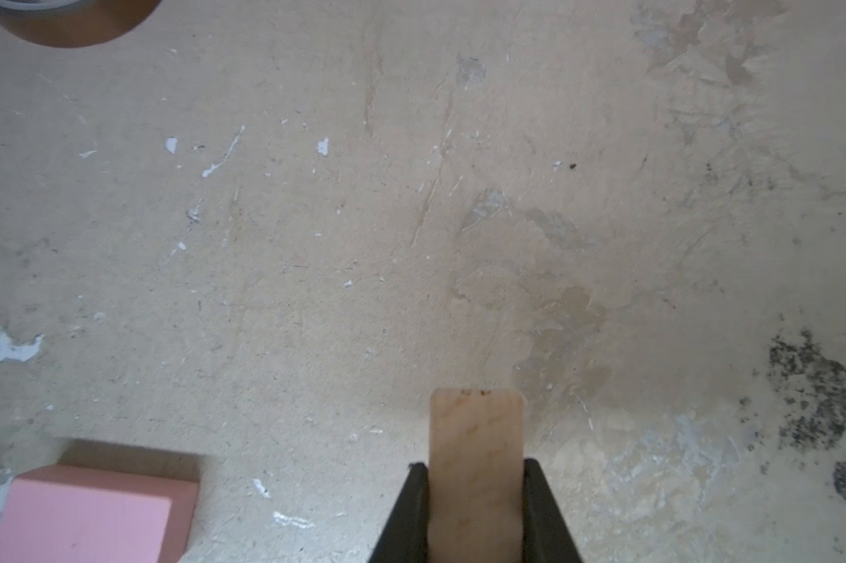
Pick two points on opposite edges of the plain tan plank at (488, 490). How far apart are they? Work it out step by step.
True span ≈ 2.2 cm
Edges: (429, 490), (521, 490)
Span in the image = 521 - 429 = 92 px
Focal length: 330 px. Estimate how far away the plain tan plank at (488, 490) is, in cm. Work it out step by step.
Depth = focal length · true span / span in the image = 330 · 2.2 / 92 = 7.9 cm
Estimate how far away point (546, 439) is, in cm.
15.8
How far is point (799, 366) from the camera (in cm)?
17.3
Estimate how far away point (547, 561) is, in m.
0.061
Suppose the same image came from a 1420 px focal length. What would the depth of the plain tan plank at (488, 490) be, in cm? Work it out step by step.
Depth = focal length · true span / span in the image = 1420 · 2.2 / 92 = 34.0 cm
